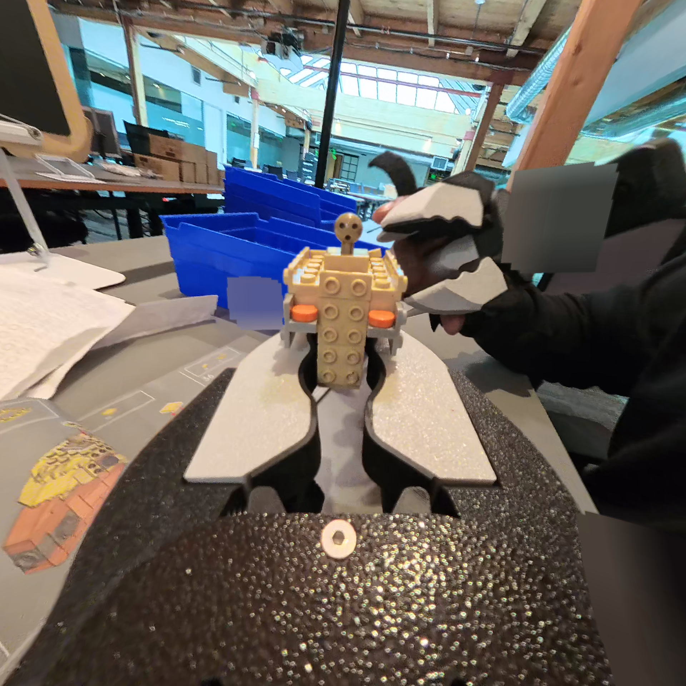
Depth reading at pixel column 435, row 350 in centimetres? Leave out the unit.
=> 42
For this image, determine the depth of pixel column 385, row 37. In centimetres, please. Leave out the unit.
=> 477
Verify: pixel column 504, row 308 has smaller depth from the camera than pixel column 133, row 267.
=> yes
Estimate how far from the lens pixel column 15, row 62 is. In centimetres, please. Leave out the unit.
=> 33
What's the camera depth reading for pixel column 5, row 521 in centimetres? Leave out the unit.
=> 12
